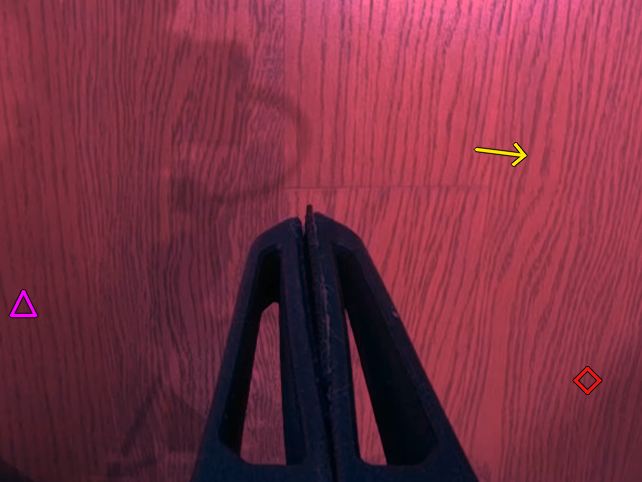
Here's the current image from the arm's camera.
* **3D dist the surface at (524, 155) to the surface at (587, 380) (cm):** 17.6
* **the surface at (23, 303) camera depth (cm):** 45.7
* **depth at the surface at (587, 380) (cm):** 51.2
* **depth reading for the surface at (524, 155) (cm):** 44.5
